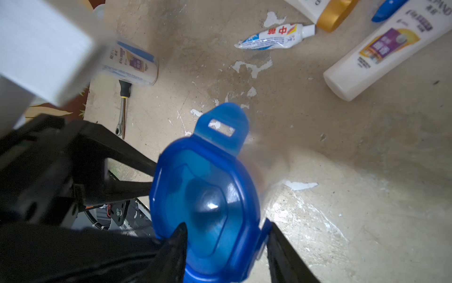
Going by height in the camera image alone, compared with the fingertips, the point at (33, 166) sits higher.
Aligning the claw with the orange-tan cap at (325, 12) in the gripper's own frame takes 11.0 cm to the right and 12.8 cm up.
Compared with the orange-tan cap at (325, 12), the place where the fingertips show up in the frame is lower.
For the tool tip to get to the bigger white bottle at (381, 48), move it 14.4 cm to the right, 9.3 cm up and 10.6 cm forward.
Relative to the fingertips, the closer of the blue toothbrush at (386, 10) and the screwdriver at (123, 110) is the blue toothbrush.
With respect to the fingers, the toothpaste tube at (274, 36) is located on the right.
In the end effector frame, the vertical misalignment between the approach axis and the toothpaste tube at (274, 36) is 10.9 cm up.
